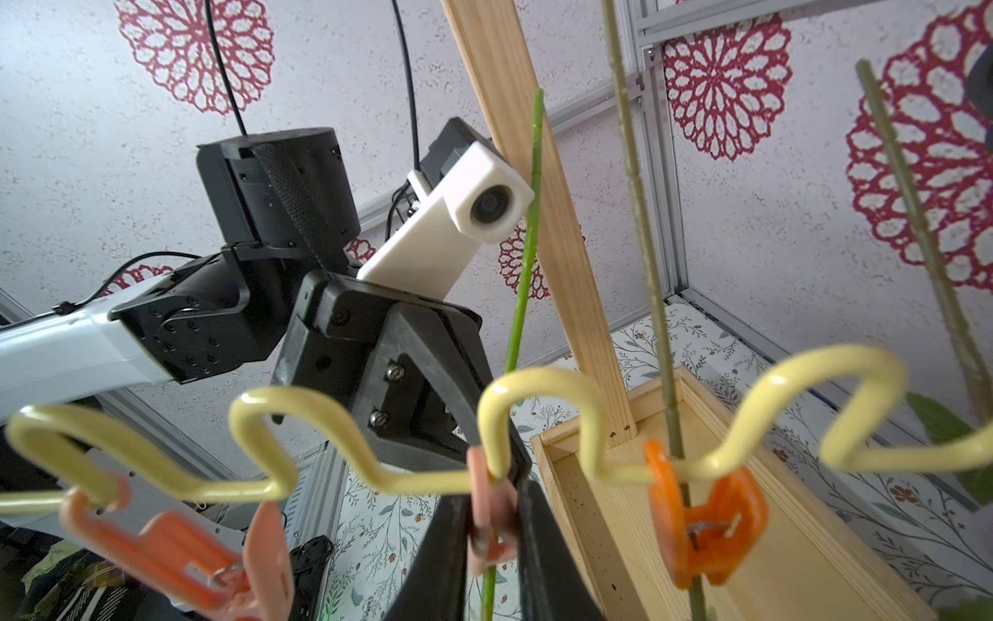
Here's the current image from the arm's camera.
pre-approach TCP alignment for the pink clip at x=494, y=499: Left by 0.0 inches, up by 0.6 inches
